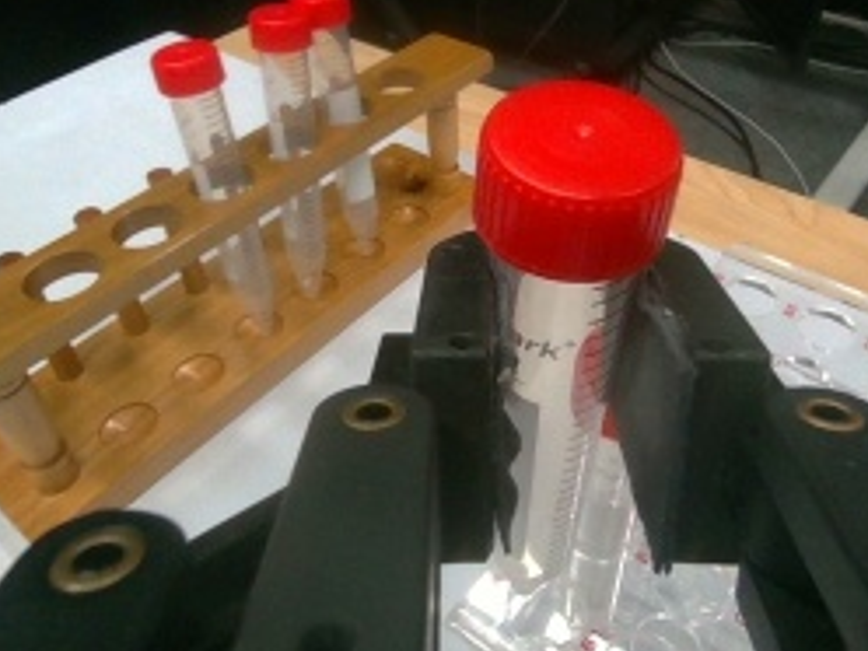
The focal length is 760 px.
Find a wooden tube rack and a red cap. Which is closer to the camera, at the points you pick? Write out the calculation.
Wooden tube rack: pixel (92, 383), depth ≈ 28.4 cm
Red cap: pixel (579, 141), depth ≈ 6.4 cm
Depths: 6.4 < 28.4
Closer to the camera: red cap
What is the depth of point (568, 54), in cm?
160.1
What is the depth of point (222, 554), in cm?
6.4
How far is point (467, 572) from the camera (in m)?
0.172
